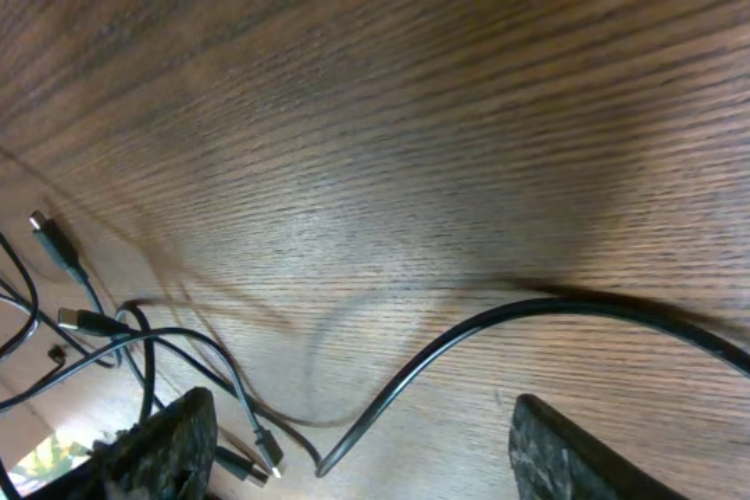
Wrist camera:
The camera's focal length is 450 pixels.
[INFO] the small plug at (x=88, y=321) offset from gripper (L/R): 12 centimetres left
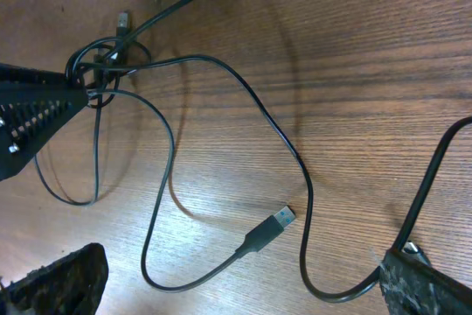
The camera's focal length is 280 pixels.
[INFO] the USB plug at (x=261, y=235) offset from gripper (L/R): 1 centimetre right
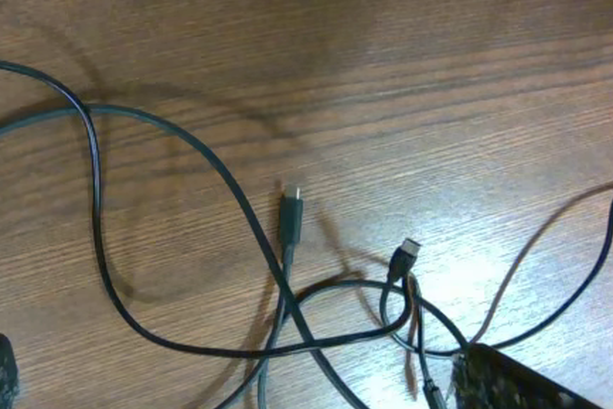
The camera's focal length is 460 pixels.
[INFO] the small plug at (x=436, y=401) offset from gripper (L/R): 12 centimetres right
